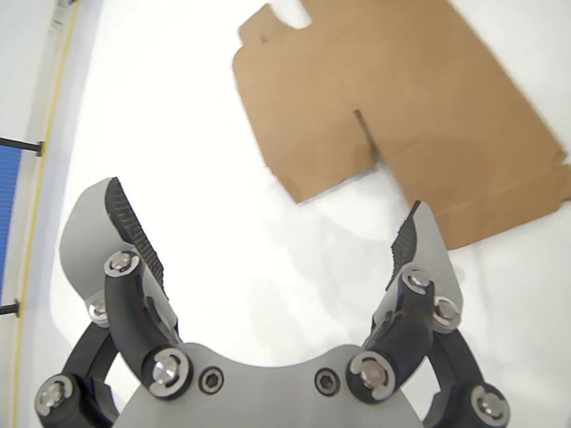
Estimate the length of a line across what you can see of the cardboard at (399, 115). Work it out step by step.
Actual span ≈ 15.2 cm
Edges: (292, 197), (487, 49)
Apparent span = √((487 - 292)² + (197 - 49)²) = 245 px
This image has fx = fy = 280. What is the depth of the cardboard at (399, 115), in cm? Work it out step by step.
Distance from the camera = focal length × actual span / apparent span = 280 × 15.2 / 245 = 17.4 cm
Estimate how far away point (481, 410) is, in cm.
6.3
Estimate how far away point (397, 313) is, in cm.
7.5
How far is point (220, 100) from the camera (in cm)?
26.6
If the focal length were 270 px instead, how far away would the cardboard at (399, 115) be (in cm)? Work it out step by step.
Distance from the camera = focal length × actual span / apparent span = 270 × 15.2 / 245 = 16.8 cm
